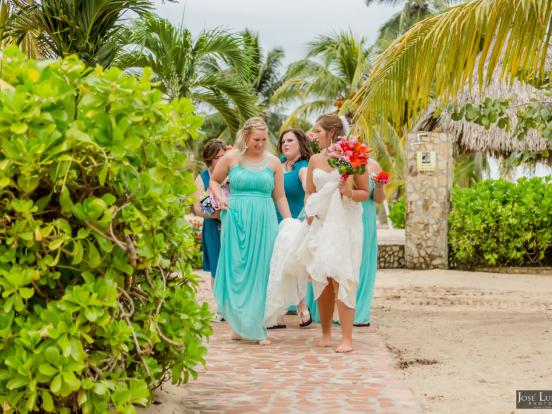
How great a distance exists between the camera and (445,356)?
503 cm

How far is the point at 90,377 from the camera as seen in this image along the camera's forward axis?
2.54 meters

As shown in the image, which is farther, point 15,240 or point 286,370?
point 286,370

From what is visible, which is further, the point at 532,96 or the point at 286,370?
the point at 532,96

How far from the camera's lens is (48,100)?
8.07 feet

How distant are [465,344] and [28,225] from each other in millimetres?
4228

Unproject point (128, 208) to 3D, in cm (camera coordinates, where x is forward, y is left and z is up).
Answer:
(257, 62, -1)

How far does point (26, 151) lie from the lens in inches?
93.9

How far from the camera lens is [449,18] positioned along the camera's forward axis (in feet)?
20.3

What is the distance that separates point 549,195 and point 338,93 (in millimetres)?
14245

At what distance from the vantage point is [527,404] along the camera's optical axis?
139 inches

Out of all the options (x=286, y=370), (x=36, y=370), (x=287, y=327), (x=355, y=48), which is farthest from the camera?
(x=355, y=48)

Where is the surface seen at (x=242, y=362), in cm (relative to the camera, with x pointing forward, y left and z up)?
(474, 27, -122)

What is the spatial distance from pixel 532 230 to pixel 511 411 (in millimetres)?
9007

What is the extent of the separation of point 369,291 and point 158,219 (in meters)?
3.99

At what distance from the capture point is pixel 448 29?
6135mm

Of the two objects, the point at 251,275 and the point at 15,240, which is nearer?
the point at 15,240

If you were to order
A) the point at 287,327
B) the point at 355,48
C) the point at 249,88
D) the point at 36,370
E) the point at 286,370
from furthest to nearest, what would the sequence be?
the point at 355,48
the point at 249,88
the point at 287,327
the point at 286,370
the point at 36,370

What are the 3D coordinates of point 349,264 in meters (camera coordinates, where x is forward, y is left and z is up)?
(4.96, -0.61, -0.47)

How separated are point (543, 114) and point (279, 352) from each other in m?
3.41

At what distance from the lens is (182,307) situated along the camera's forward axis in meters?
2.99

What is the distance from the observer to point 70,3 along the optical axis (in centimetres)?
683

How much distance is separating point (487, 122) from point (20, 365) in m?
4.89
